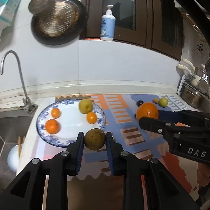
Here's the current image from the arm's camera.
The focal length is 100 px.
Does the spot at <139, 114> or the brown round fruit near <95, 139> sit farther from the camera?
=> Farther: the spot at <139, 114>
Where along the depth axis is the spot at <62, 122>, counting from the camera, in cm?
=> Somewhere near 28.4 centimeters.
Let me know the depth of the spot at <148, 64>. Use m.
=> Close to 0.471 meters.
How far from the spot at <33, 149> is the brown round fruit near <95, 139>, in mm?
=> approx 208 millimeters
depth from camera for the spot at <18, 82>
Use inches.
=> The camera is 13.1 inches from the spot at <18, 82>.
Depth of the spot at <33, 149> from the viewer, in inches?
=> Roughly 7.4 inches from the viewpoint.
